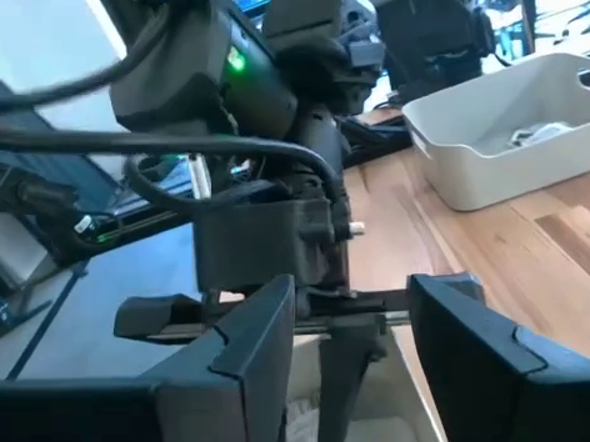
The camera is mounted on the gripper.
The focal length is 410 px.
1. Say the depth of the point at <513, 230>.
0.36 m
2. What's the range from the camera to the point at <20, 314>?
2.33 m
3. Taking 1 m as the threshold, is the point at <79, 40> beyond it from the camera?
yes
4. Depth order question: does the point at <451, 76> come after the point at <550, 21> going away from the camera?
no
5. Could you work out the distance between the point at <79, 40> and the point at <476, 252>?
3.18 m
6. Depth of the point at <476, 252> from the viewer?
0.35 m
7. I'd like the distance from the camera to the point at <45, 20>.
2.71 m
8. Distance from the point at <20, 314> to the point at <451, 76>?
2.60 m
